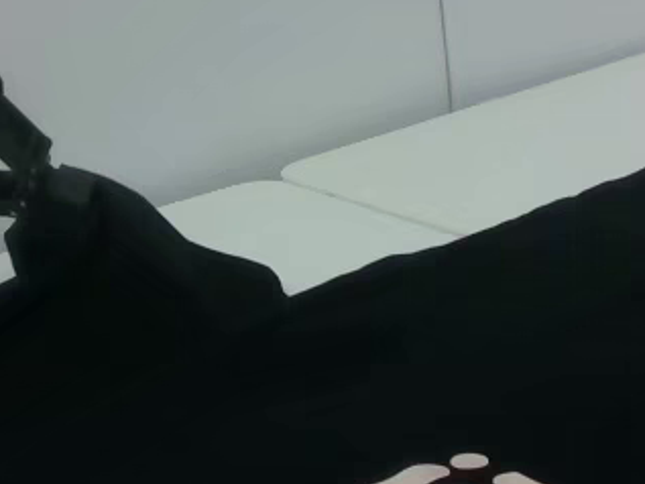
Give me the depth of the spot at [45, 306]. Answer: About 0.566 m.
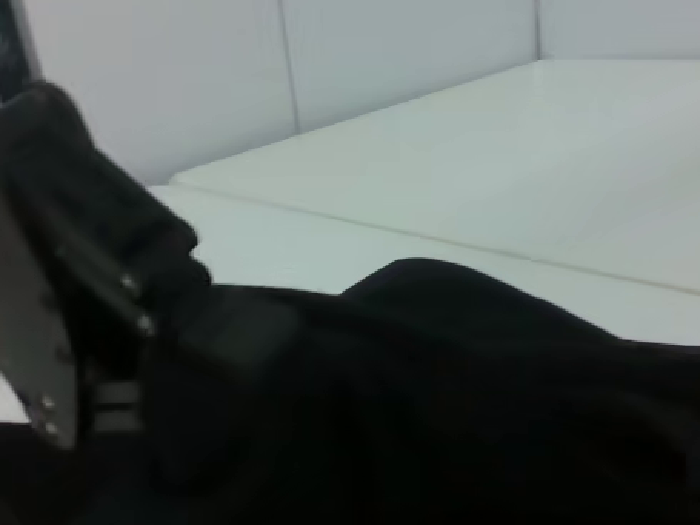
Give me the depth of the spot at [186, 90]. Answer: About 0.892 m.
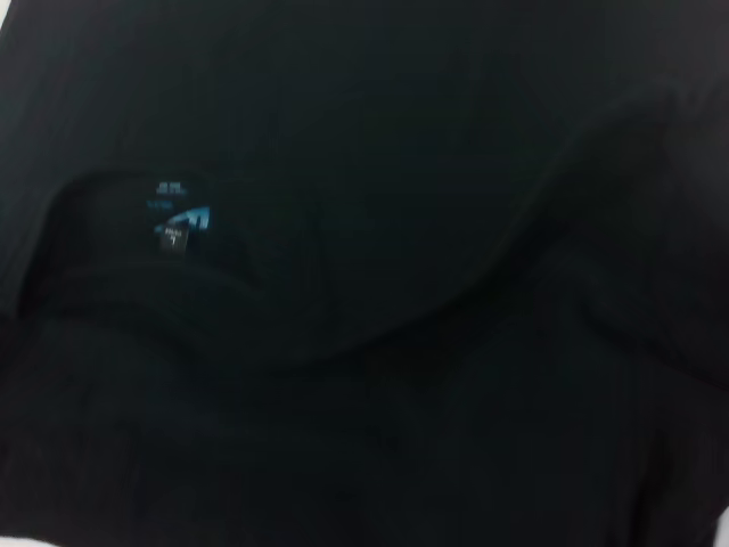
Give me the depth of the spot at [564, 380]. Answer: About 0.233 m.
